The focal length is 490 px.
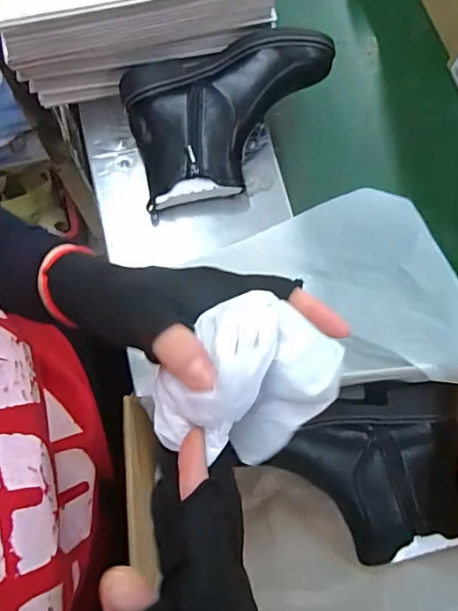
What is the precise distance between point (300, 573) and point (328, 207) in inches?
15.09

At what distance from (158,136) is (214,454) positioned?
0.426 metres

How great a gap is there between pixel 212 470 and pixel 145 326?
0.105 metres

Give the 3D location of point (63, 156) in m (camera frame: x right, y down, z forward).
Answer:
(-0.286, -0.259, 0.849)

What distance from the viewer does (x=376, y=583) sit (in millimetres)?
453

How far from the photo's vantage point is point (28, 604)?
0.239 m

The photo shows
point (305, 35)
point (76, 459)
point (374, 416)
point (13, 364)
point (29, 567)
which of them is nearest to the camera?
point (29, 567)

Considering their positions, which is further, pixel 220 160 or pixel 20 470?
pixel 220 160

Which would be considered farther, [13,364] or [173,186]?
[173,186]

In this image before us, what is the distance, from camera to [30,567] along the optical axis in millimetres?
250

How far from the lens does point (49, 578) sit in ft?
0.853

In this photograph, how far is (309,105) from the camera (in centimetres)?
72.1

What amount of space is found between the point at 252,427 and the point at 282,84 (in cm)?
45.9

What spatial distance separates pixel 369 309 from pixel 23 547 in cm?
36.7

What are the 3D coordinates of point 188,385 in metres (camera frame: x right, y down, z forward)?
(-0.020, 0.039, 0.241)

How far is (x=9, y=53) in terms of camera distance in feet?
1.709

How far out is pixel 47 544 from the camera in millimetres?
267

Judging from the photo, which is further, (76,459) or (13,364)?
(76,459)

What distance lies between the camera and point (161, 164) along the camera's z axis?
1.863ft

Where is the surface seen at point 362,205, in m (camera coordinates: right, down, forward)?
(0.148, -0.111, 0.544)

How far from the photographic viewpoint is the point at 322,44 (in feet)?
1.845

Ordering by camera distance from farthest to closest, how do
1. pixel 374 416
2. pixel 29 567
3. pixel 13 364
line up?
pixel 374 416 > pixel 13 364 > pixel 29 567

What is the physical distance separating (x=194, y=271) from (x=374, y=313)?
0.856 ft
